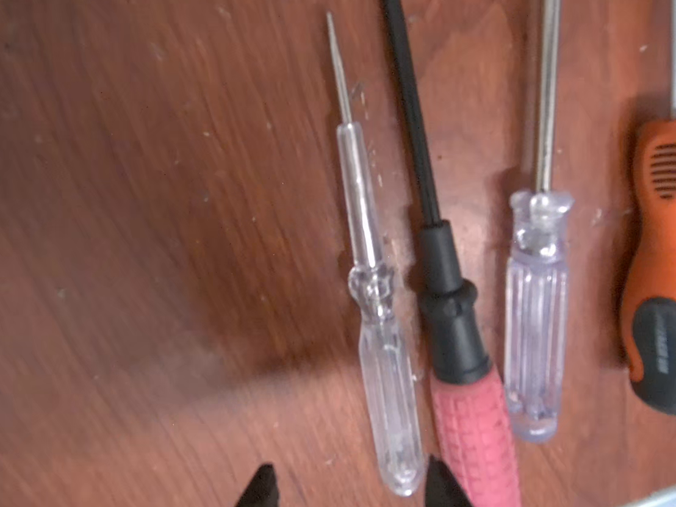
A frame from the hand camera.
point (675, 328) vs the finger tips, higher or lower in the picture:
higher
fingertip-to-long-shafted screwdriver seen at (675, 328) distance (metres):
0.097
